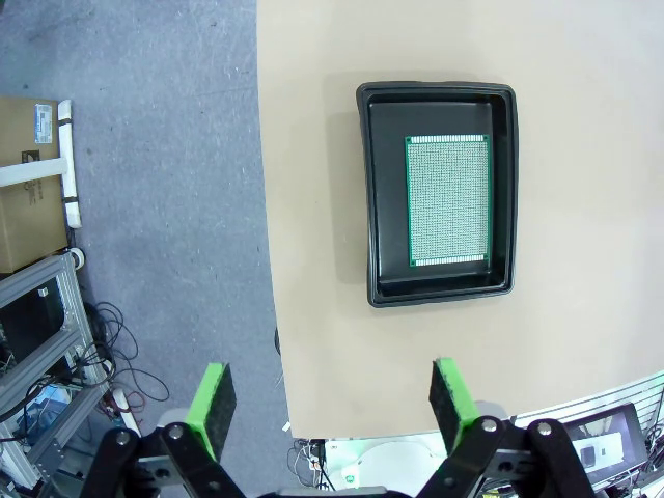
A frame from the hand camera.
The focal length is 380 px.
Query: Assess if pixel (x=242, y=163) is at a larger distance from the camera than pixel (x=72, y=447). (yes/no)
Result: No
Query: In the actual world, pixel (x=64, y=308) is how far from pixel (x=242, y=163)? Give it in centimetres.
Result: Approximately 87.6 cm
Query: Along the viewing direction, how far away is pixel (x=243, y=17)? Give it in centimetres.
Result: Approximately 102.4 cm
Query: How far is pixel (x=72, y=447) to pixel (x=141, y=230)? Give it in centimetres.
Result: Approximately 148.7 cm
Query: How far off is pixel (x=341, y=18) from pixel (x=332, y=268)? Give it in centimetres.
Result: Approximately 22.9 cm
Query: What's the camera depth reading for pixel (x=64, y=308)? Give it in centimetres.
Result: Approximately 114.9 cm
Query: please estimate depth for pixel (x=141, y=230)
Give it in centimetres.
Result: Approximately 123.6 cm
